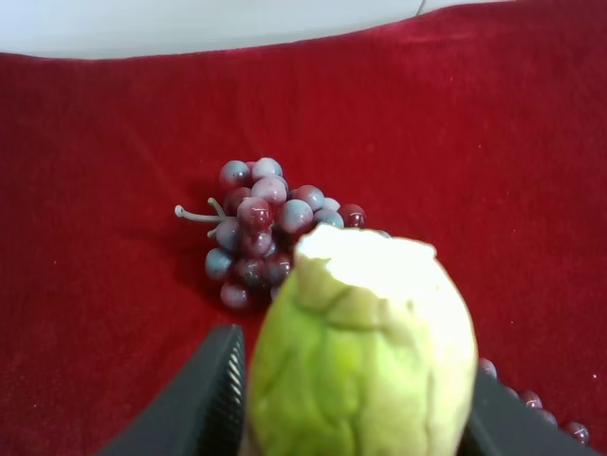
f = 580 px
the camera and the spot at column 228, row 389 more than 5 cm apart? yes
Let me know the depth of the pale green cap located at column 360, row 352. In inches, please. 3.1
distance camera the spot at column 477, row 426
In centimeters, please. 8.2
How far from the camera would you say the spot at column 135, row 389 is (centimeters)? 30.0
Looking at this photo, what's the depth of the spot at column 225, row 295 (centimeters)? 32.1
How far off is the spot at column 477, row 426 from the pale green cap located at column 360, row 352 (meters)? 0.021
